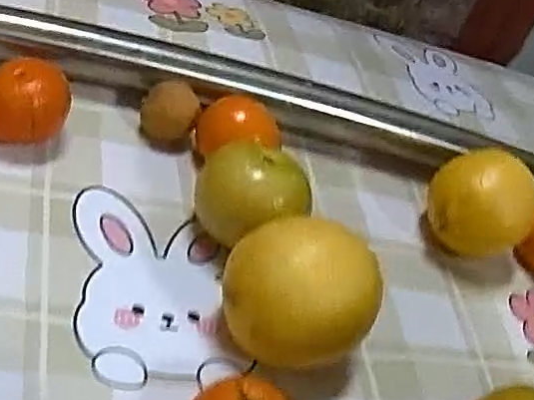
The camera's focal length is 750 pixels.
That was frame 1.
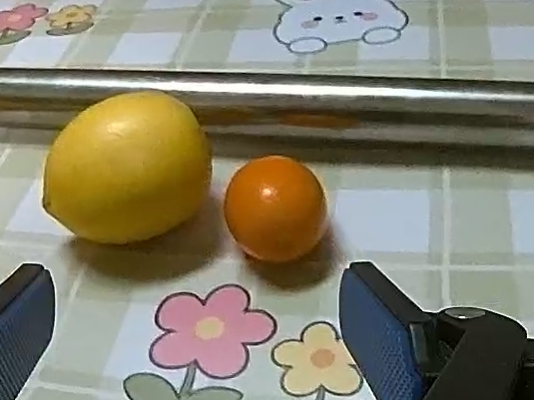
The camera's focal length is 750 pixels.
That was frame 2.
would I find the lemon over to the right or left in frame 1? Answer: right
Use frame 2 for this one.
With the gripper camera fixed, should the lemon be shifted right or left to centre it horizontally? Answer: right
